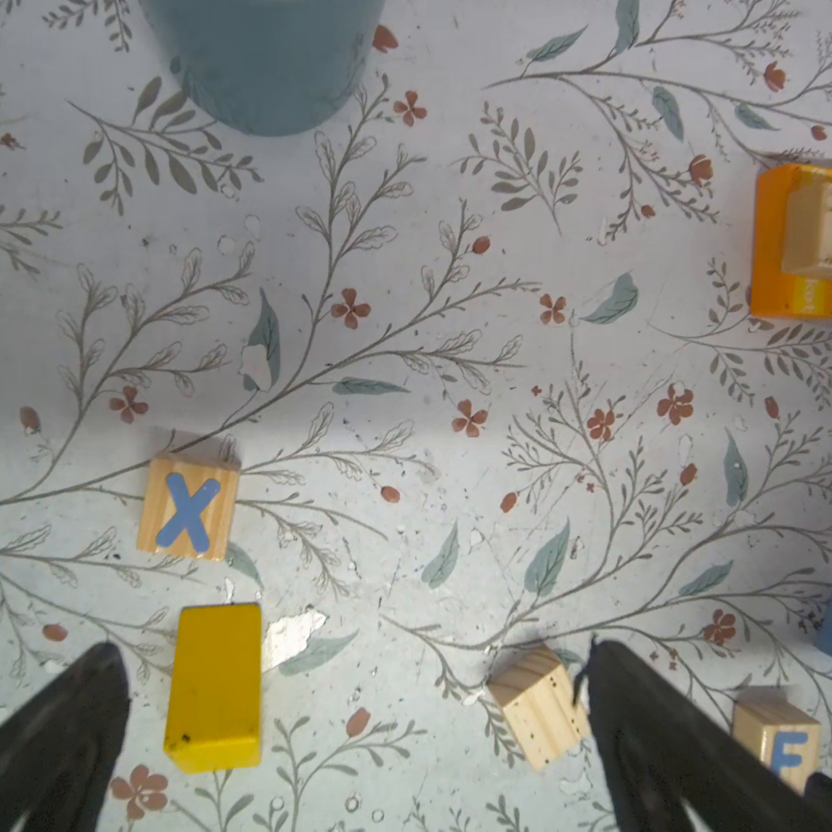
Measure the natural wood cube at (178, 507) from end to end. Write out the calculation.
Physical size ≈ 2.9 cm
Edge pixels: (143, 502), (232, 516)
Size in the image = sqrt((232 - 143)^2 + (516 - 502)^2) = 90 px
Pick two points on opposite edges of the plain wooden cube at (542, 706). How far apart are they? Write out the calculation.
Physical size ≈ 2.8 cm
Edge pixels: (509, 725), (573, 690)
Size in the image = sqrt((573 - 509)^2 + (725 - 690)^2) = 73 px
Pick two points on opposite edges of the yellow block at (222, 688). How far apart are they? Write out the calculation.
Physical size ≈ 2.9 cm
Edge pixels: (172, 688), (260, 689)
Size in the image = sqrt((260 - 172)^2 + (689 - 688)^2) = 88 px
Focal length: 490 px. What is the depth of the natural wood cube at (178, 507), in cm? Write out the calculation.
Depth = focal length * physical size / size in the image = 490 * 2.9 / 90 = 15.8 cm
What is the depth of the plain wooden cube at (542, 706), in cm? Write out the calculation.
Depth = focal length * physical size / size in the image = 490 * 2.8 / 73 = 18.8 cm
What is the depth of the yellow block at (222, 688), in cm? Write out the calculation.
Depth = focal length * physical size / size in the image = 490 * 2.9 / 88 = 16.1 cm
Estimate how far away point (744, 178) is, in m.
0.214
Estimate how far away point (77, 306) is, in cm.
17.4
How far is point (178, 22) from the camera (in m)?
0.126
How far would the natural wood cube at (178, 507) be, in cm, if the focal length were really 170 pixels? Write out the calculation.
Depth = focal length * physical size / size in the image = 170 * 2.9 / 90 = 5.5 cm
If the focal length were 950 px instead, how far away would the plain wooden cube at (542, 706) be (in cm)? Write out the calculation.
Depth = focal length * physical size / size in the image = 950 * 2.8 / 73 = 36.4 cm
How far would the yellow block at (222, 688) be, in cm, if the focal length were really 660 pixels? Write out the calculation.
Depth = focal length * physical size / size in the image = 660 * 2.9 / 88 = 21.8 cm
